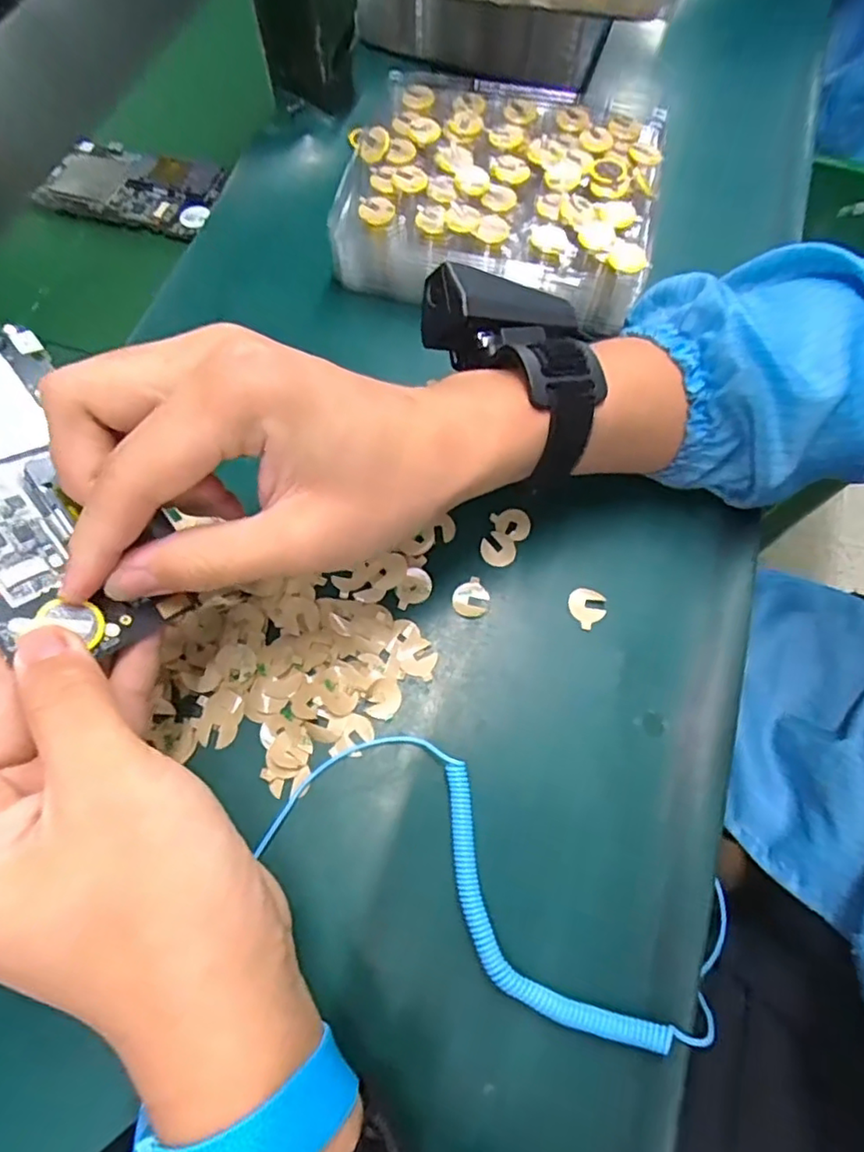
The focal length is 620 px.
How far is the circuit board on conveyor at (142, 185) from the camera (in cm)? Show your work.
Endpoints: (50, 172), (212, 207)
Actual span ≈ 10.9 cm
Span in pixels = √((212 - 50)² + (207 - 172)²) = 166 px
Distance from the camera = focal length × actual span / span in pixels = 620 × 10.9 / 166 = 40.7 cm
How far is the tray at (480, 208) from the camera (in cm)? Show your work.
Endpoints: (340, 180), (651, 229)
Actual span ≈ 18.8 cm
Span in pixels = √((651 - 340)² + (229 - 180)²) = 315 px
Distance from the camera = focal length × actual span / span in pixels = 620 × 18.8 / 315 = 37.0 cm
